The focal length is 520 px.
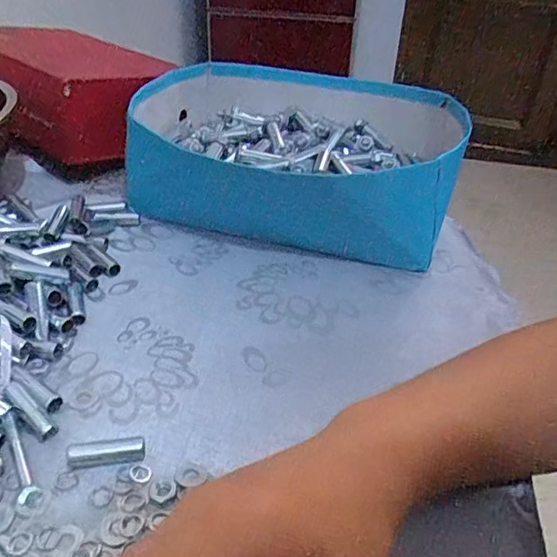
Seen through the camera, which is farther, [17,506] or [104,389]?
[104,389]

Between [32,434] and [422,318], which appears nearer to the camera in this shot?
[32,434]

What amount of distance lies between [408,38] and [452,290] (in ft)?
1.117

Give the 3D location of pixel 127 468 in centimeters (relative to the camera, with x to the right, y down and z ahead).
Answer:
(-8.0, 10.0, 27.9)

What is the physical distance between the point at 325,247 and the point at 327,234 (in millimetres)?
14

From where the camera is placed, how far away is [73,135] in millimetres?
553

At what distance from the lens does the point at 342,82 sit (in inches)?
22.30

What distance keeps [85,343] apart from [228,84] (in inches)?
14.17

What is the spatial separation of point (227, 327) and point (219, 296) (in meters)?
0.037

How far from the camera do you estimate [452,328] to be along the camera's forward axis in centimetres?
38.8

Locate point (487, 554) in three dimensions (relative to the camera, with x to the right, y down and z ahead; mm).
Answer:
(100, 133, 254)

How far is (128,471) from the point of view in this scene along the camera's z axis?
277 millimetres

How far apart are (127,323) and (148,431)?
0.318ft

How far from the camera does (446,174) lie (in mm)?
412

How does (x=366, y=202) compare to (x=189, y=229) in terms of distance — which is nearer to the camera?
(x=366, y=202)

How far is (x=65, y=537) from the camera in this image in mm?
250

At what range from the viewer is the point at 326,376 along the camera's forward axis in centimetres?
34.1

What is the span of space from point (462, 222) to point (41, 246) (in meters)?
0.379

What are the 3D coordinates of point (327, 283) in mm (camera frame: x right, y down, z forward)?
(39, 4, 417)

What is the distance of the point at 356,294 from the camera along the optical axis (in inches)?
16.15

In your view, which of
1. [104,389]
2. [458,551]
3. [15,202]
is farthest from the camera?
[15,202]

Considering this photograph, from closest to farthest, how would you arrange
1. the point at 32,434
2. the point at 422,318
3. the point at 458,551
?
the point at 458,551, the point at 32,434, the point at 422,318

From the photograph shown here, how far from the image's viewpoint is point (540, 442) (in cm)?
27.7
